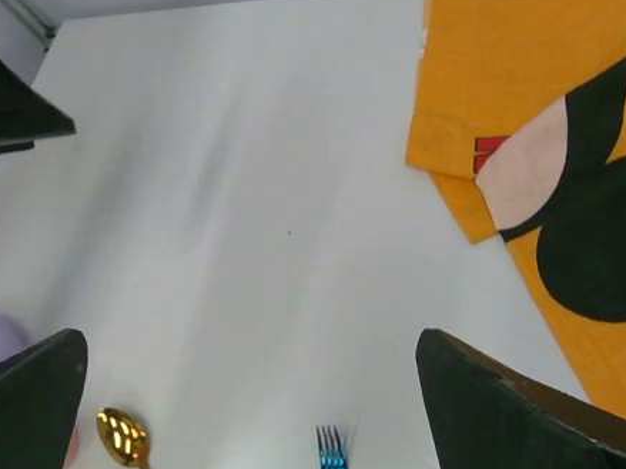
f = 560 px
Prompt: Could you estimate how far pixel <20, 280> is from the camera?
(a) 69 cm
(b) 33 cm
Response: (a) 69 cm

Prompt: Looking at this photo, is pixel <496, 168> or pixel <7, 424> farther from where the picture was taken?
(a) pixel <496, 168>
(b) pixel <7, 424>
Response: (a) pixel <496, 168>

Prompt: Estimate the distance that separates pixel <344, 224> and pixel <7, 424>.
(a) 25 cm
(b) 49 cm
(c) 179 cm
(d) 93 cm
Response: (b) 49 cm

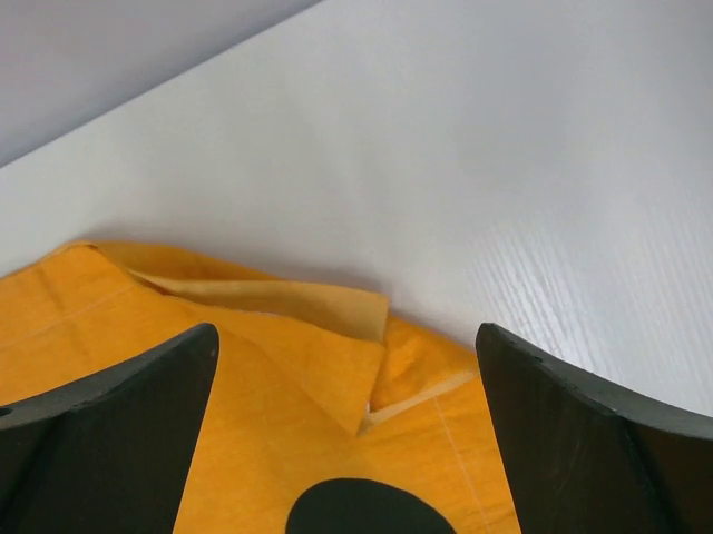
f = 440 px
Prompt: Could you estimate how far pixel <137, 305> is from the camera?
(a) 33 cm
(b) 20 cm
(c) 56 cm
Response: (a) 33 cm

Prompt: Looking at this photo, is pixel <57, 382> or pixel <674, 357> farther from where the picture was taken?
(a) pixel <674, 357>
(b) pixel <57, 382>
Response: (b) pixel <57, 382>

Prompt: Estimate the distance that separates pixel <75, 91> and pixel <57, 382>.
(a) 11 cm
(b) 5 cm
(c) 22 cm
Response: (c) 22 cm

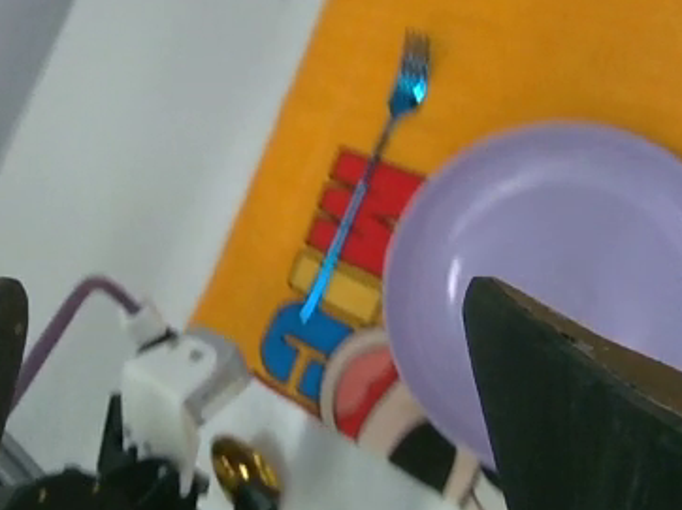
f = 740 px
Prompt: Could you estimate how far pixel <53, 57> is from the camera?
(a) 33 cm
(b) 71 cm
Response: (b) 71 cm

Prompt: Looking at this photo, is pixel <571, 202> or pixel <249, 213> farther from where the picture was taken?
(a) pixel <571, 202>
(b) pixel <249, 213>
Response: (b) pixel <249, 213>

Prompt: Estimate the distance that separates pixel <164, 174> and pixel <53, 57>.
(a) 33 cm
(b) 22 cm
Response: (b) 22 cm

